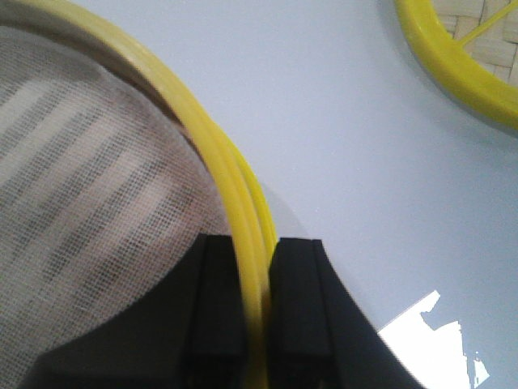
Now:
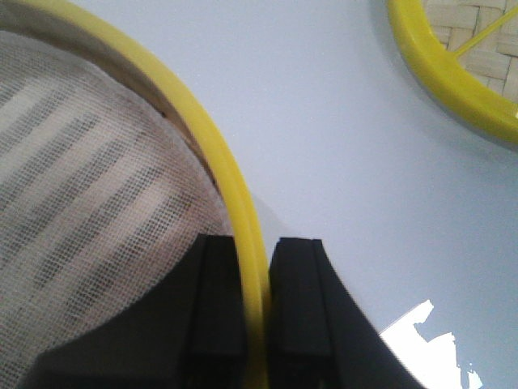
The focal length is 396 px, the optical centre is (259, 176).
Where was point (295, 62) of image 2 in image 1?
[299, 52]
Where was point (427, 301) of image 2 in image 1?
[434, 291]
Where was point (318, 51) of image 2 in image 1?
[323, 40]
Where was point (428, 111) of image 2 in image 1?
[434, 100]
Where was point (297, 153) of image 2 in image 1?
[303, 143]
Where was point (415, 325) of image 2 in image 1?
[422, 314]
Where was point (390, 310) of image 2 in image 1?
[397, 299]
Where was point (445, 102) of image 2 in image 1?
[451, 91]
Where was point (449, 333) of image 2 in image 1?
[455, 322]
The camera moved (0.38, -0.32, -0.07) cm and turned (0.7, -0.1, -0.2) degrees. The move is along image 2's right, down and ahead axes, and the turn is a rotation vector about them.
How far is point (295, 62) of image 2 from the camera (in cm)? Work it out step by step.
Match in image 1: (299, 52)
Lens distortion: small
Corrected for the turn = (299, 52) rotated by (-0.7, 0.1, 0.2) degrees = (300, 57)
Parallax in x = 300 − 295 = 5 px, too small to triangulate
Depth ≈ 26.7 cm
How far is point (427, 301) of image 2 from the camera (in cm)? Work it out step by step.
Match in image 1: (434, 291)
Lens distortion: small
Corrected for the turn = (434, 291) rotated by (-0.7, 0.1, 0.2) degrees = (435, 297)
Parallax in x = 435 − 427 = 8 px, too small to triangulate
Depth ≈ 22.6 cm
